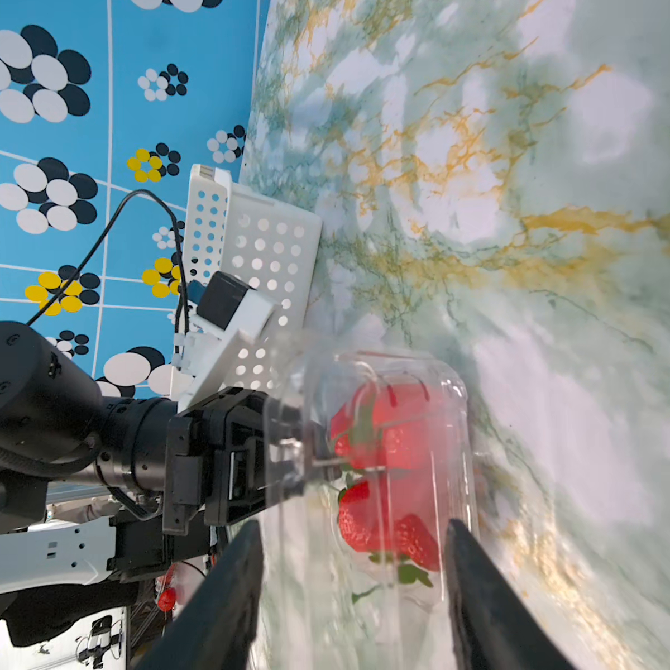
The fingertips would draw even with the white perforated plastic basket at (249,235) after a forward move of 22.4 cm.
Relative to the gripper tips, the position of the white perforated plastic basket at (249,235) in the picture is higher.
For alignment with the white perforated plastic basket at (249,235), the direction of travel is left.
